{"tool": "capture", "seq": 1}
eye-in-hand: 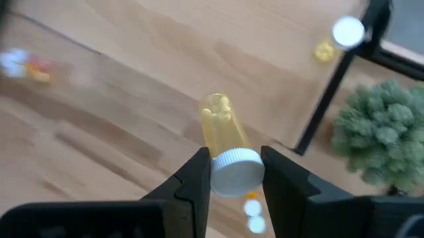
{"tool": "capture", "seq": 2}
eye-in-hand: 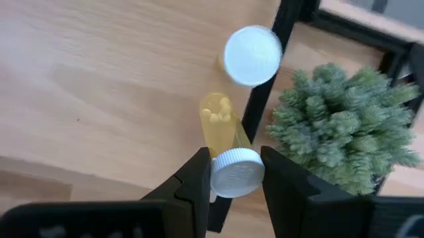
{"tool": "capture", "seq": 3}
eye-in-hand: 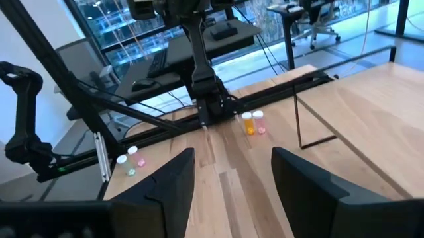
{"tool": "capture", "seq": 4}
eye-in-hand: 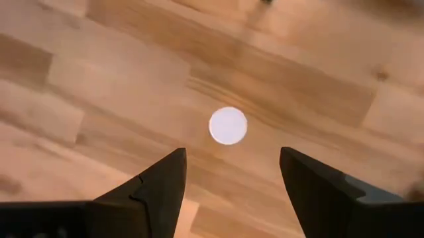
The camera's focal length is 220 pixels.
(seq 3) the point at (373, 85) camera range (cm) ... 37.1
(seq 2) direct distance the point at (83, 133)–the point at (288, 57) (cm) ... 26.3
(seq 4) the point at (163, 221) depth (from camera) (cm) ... 7.2
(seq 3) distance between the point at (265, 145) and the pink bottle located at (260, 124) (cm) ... 6.5
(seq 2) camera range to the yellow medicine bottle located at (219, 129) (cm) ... 11.4
